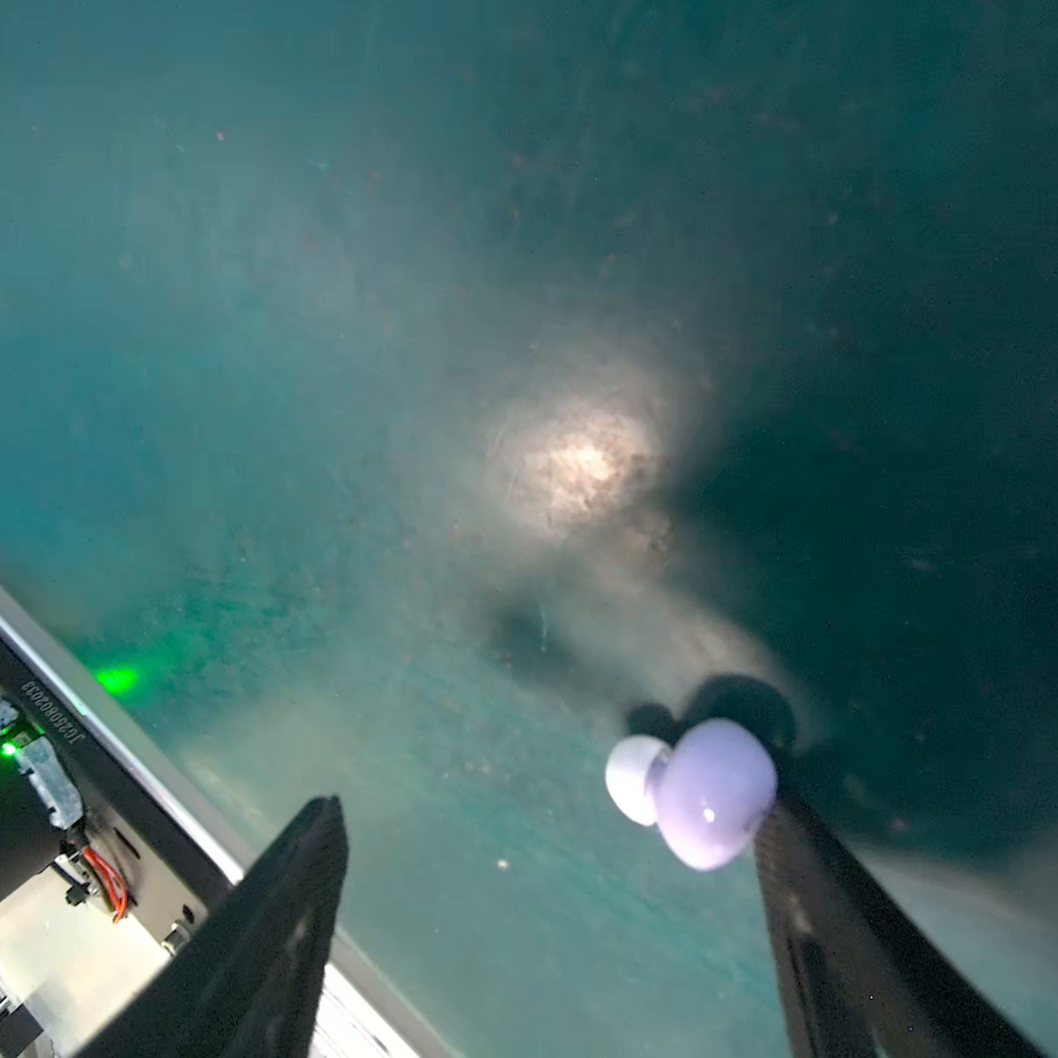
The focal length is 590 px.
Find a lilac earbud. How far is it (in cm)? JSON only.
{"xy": [701, 787], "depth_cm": 9.1}
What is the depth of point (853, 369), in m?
0.072
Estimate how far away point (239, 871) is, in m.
0.213
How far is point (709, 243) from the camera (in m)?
0.075
